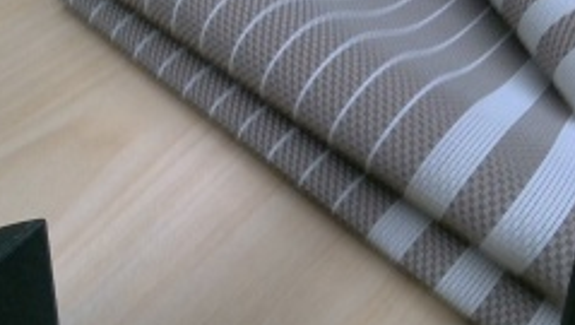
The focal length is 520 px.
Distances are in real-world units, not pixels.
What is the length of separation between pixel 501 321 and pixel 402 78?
70mm

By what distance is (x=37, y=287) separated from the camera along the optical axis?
0.248 ft

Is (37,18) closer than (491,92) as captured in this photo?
No

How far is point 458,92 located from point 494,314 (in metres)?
0.061

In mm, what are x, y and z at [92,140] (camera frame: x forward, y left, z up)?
(172, 65, 7)

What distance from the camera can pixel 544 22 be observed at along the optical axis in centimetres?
17.6

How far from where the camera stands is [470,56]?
192mm

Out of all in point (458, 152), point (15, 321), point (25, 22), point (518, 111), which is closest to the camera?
point (15, 321)

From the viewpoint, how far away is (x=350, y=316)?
0.144 m

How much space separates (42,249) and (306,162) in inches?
3.71

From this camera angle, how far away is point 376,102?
0.144m

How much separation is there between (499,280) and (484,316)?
1.0 centimetres

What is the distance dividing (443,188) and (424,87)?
0.100ft

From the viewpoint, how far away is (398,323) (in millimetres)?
143

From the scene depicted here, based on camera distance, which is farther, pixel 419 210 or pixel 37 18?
pixel 37 18

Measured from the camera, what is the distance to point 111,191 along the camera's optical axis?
162mm

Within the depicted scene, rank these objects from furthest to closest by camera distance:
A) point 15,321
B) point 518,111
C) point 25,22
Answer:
point 25,22 → point 518,111 → point 15,321

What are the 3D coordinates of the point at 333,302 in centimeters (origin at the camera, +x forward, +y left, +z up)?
(14.6, -1.3, -4.0)

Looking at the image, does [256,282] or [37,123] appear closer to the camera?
[256,282]

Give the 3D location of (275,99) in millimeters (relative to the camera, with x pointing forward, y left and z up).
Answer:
(155, 4, 18)

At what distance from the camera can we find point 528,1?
18.3cm

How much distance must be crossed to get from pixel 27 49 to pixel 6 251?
149mm

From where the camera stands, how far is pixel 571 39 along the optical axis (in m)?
0.169
